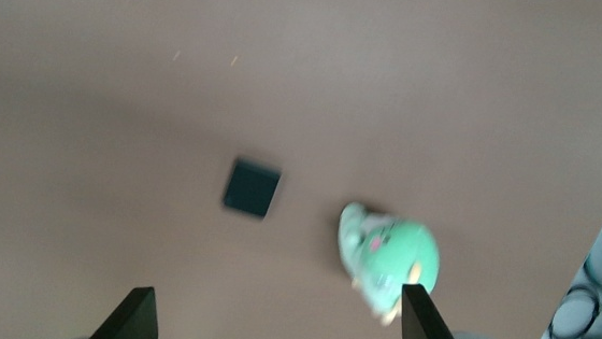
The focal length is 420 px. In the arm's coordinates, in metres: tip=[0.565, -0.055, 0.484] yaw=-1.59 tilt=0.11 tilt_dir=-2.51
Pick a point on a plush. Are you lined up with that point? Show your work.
Plush: pixel (388, 252)
Where the gripper would land: (275, 117)
Error right in the image ≈ 0.138 m
Error up in the image ≈ -0.152 m
Image right, in the arm's axes = (cos(yaw), sin(yaw)) = (cos(-1.59), sin(-1.59)) = (-0.019, -1.000)
Image up, in the arm's axes = (-sin(yaw), cos(yaw)) = (1.000, -0.019)
Move = error right · image right + error up · image up = 0.138 · (-0.019, -1.000) + (-0.152) · (1.000, -0.019) = (-0.155, -0.135) m
New position = tip + move = (0.565, -0.055) + (-0.155, -0.135) = (0.410, -0.190) m
Length of the move = √((-0.155)² + (-0.135)²) = 0.206 m
Lined up (within 0.02 m)? 0.206 ≥ 0.02, so no
